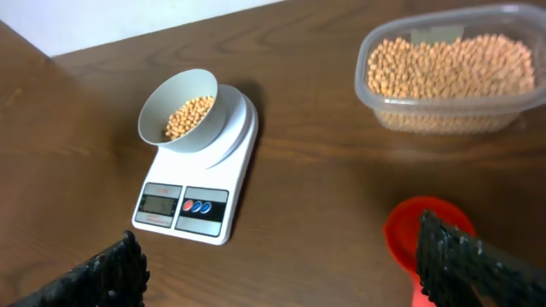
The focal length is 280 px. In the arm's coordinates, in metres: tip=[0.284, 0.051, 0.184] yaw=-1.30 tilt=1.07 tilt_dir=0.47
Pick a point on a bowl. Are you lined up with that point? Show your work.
Bowl: at (192, 84)
Where the gripper would land if lowered straight down: below the image
Offset right in the image ≈ -0.161 m
Offset up in the image ≈ 0.273 m
Image right, in the arm's axes = (cos(yaw), sin(yaw)) = (cos(-1.30), sin(-1.30)) = (0.267, -0.964)
Image up, in the arm's axes = (-sin(yaw), cos(yaw)) = (0.964, 0.267)
Move = offset right · image right + offset up · image up = -0.161 · (0.267, -0.964) + 0.273 · (0.964, 0.267) = (0.220, 0.228) m
Goal = tip + move = (0.284, 0.051) + (0.220, 0.228) = (0.504, 0.279) m
Length of the move = √(0.220² + 0.228²) = 0.317 m
Lined up (within 0.02 m)? 0.317 ≥ 0.02, so no
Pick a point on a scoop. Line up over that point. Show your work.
Scoop: at (401, 228)
Where the gripper would land if lowered straight down: below the image
Offset right in the image ≈ 0.060 m
Offset up in the image ≈ 0.058 m
Image right, in the arm's axes = (cos(yaw), sin(yaw)) = (cos(-1.30), sin(-1.30)) = (0.267, -0.964)
Image up, in the arm's axes = (-sin(yaw), cos(yaw)) = (0.964, 0.267)
Move = offset right · image right + offset up · image up = 0.060 · (0.267, -0.964) + 0.058 · (0.964, 0.267) = (0.072, -0.042) m
Goal = tip + move = (0.284, 0.051) + (0.072, -0.042) = (0.356, 0.009) m
Length of the move = √(0.072² + (-0.042)²) = 0.083 m
Lined up already (within 0.02 m)? 0.083 ≥ 0.02, so no
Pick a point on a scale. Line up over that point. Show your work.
Scale: at (186, 204)
Where the gripper would land if lowered straight down: below the image
Offset right in the image ≈ -0.177 m
Offset up in the image ≈ 0.120 m
Image right, in the arm's axes = (cos(yaw), sin(yaw)) = (cos(-1.30), sin(-1.30)) = (0.267, -0.964)
Image up, in the arm's axes = (-sin(yaw), cos(yaw)) = (0.964, 0.267)
Move = offset right · image right + offset up · image up = -0.177 · (0.267, -0.964) + 0.120 · (0.964, 0.267) = (0.068, 0.203) m
Goal = tip + move = (0.284, 0.051) + (0.068, 0.203) = (0.352, 0.254) m
Length of the move = √(0.068² + 0.203²) = 0.214 m
Lined up already (within 0.02 m)? 0.214 ≥ 0.02, so no
